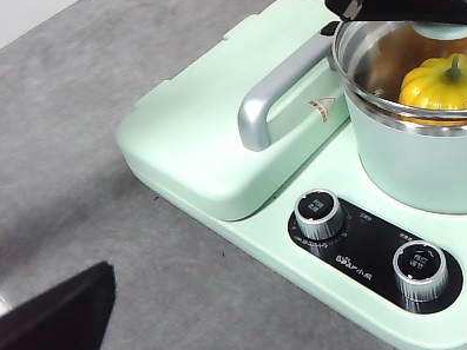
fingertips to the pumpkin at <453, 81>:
302 millimeters
